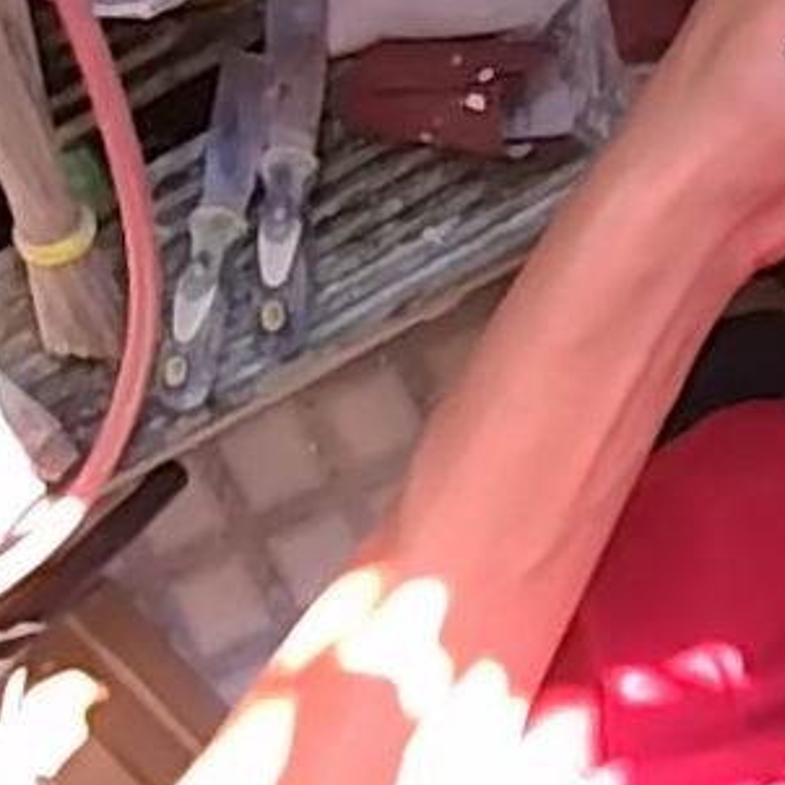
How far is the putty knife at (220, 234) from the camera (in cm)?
89.3
